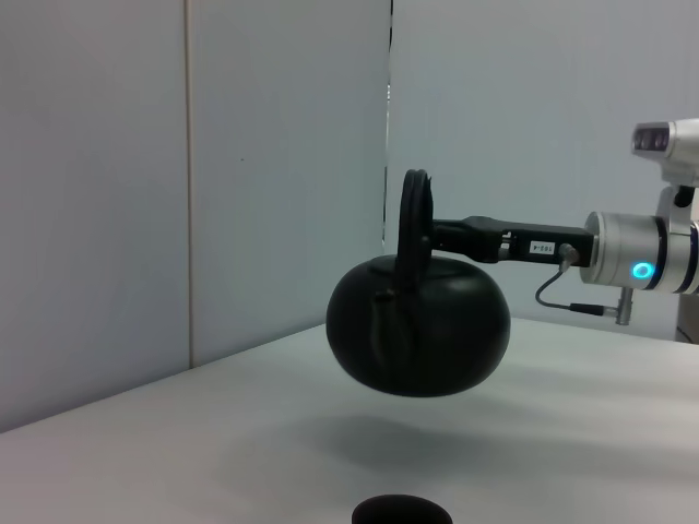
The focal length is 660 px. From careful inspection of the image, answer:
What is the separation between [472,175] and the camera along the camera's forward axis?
37.10 inches

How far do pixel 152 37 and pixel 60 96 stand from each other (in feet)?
0.367

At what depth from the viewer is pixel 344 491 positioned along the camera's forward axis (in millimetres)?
430

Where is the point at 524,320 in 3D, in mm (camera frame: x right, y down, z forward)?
(251, 77, 917)

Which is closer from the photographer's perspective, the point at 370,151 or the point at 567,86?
the point at 567,86

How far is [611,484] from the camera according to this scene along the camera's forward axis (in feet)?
1.462

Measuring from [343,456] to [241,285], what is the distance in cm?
30.8

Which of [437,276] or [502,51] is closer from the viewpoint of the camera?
[437,276]

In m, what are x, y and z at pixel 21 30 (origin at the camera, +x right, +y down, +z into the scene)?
(-0.236, -0.174, 0.495)

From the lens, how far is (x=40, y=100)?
515 mm

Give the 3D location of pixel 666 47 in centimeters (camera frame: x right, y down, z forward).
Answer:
(38.4, -25.8, 79.6)

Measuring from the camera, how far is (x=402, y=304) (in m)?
0.412

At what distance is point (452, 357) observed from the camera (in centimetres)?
41.4

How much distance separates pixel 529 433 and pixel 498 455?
0.179 ft

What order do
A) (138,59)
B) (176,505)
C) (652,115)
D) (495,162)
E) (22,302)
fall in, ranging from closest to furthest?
1. (176,505)
2. (22,302)
3. (138,59)
4. (652,115)
5. (495,162)

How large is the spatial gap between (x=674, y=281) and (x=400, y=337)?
20.2cm

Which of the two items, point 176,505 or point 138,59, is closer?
point 176,505

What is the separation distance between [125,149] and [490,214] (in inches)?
20.92

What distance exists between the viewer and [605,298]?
87.3 centimetres

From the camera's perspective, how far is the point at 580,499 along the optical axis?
42.5 centimetres

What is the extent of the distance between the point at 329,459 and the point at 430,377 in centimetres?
11.1

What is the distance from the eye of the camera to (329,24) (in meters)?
0.833

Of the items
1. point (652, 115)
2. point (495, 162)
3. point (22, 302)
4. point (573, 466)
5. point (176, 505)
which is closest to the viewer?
point (176, 505)
